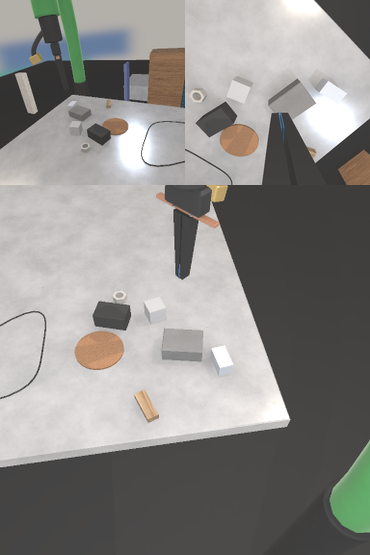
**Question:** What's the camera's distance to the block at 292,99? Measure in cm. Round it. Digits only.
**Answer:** 24

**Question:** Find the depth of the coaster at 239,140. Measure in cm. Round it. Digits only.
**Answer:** 29

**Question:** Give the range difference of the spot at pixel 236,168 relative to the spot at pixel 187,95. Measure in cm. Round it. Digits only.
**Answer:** 7

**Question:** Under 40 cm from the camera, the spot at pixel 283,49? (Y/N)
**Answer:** Y.

